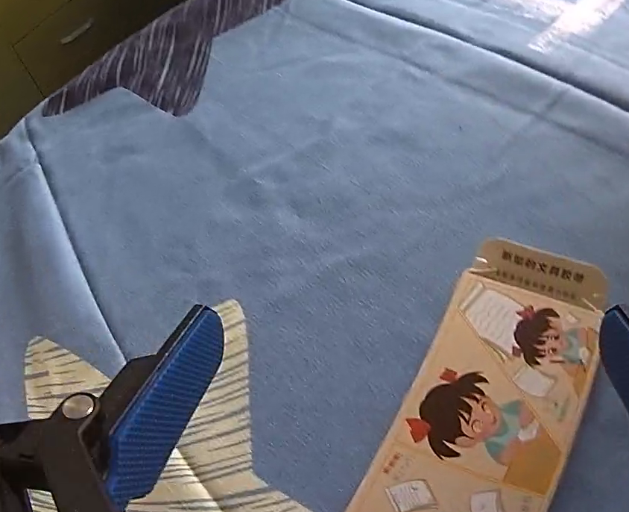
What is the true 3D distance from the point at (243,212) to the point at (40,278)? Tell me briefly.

My estimate is 13.9 cm.

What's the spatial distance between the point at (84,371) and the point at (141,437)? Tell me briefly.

I get 14.6 cm.

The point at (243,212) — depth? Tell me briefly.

I'd say 22.5 cm.

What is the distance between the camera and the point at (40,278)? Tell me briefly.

I'd say 24.3 cm.

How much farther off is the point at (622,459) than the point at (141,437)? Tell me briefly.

3.8 cm.

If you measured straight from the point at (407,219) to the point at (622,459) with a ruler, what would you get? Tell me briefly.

I'd say 13.2 cm.

